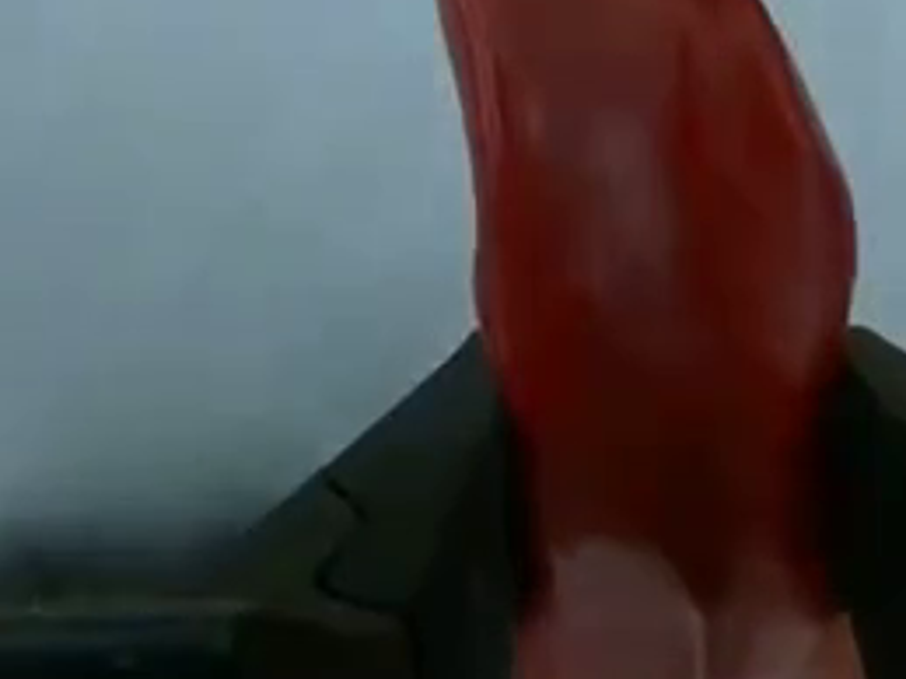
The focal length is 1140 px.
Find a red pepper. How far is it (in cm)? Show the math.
Position in the image: (666, 232)
Edge pixels: (474, 171), (817, 123)
Apparent span = sqrt((817 - 474)^2 + (171 - 123)^2) = 346 px
Actual span: about 2.8 cm
Depth = focal length * actual span / apparent span = 1140 * 2.8 / 346 = 9.2 cm
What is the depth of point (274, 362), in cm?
28.2
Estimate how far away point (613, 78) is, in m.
0.09
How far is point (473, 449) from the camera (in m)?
0.08
